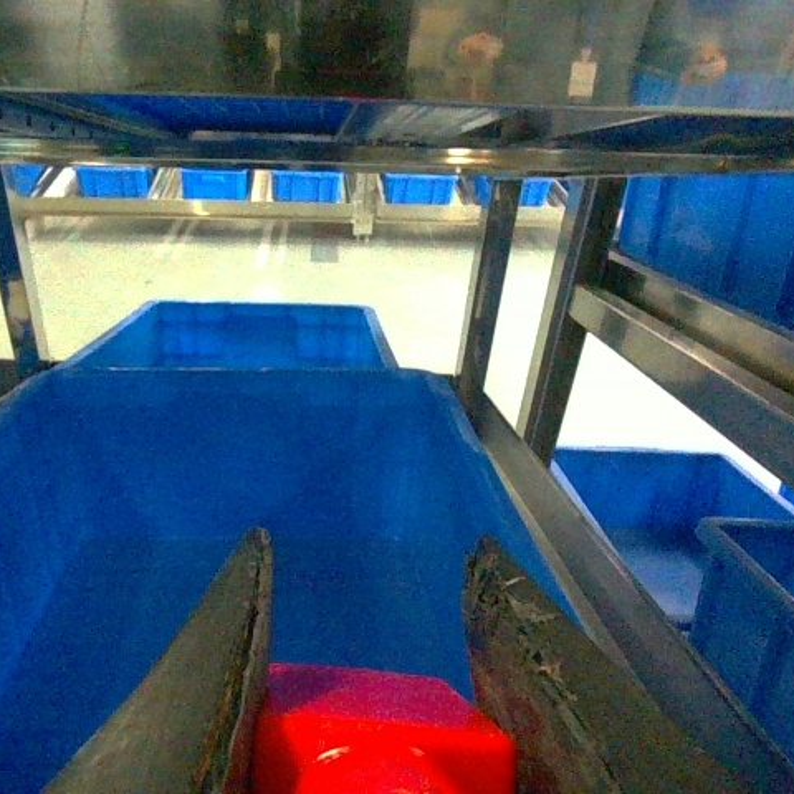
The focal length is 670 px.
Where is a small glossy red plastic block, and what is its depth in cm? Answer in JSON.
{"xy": [376, 746], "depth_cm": 7.2}
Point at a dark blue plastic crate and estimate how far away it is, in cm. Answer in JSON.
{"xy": [93, 548], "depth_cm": 57.3}
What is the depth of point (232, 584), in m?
0.084
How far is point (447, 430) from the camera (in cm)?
47.0
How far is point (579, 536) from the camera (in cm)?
57.9
